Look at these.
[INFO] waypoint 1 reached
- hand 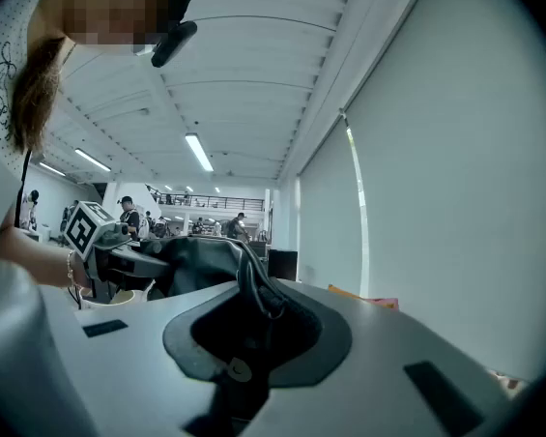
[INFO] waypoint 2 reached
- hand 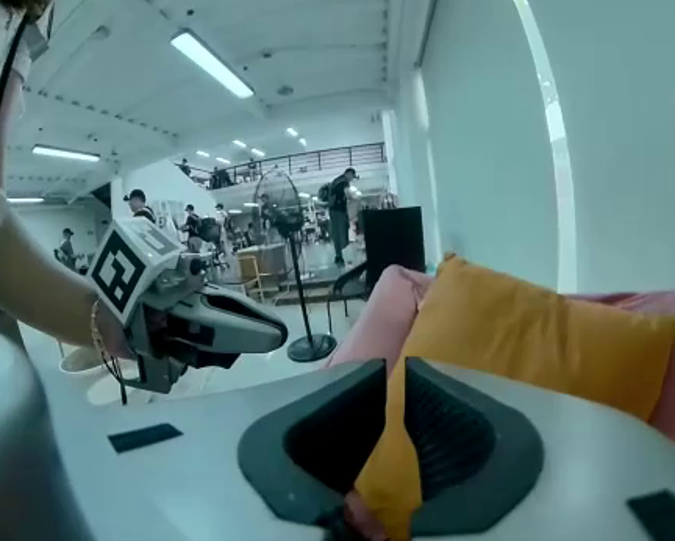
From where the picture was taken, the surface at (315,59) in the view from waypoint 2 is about 2.14m away.
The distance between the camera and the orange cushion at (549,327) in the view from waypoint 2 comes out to 0.21m.
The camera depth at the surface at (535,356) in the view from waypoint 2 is 0.21m.
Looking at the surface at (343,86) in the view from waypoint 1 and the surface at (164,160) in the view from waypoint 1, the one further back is the surface at (164,160) in the view from waypoint 1.
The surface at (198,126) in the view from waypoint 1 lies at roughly 1.92m from the camera.
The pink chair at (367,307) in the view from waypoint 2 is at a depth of 0.58m.
